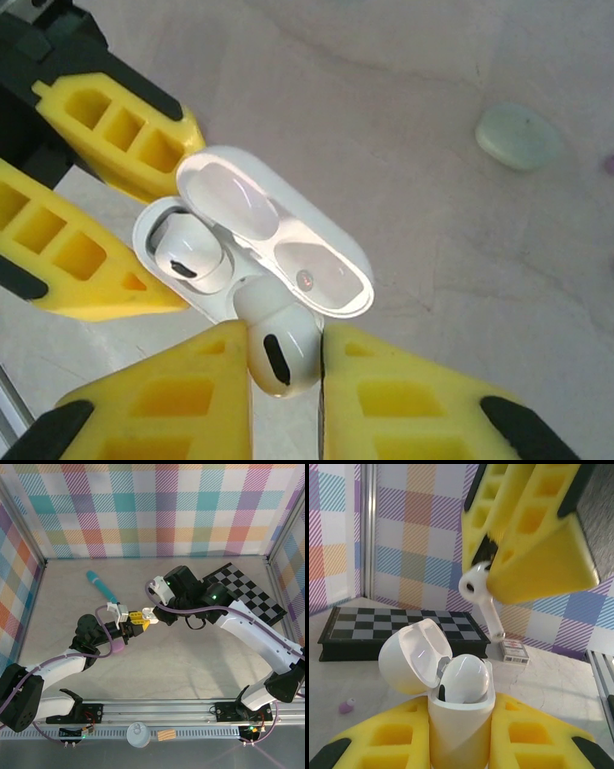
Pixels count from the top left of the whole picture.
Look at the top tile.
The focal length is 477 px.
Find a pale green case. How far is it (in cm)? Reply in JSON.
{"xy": [519, 137], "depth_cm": 35.5}
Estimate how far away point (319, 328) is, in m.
0.09
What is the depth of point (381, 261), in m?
0.37
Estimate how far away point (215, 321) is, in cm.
12.5
